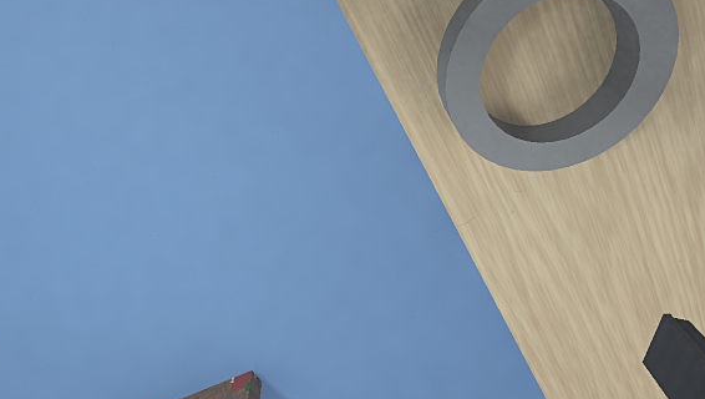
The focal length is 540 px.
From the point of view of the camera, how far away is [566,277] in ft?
1.25

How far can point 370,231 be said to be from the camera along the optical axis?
1.37 m

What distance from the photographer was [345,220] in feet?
4.44

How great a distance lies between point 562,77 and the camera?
12.24 inches

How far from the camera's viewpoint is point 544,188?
1.134 feet

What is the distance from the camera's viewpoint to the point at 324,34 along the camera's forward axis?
112.2 centimetres

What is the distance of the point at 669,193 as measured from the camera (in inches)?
13.89

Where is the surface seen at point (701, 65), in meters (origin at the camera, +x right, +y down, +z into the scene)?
(0.184, -0.071, 0.313)

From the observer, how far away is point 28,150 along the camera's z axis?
120.1 centimetres

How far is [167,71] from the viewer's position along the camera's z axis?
3.724 feet
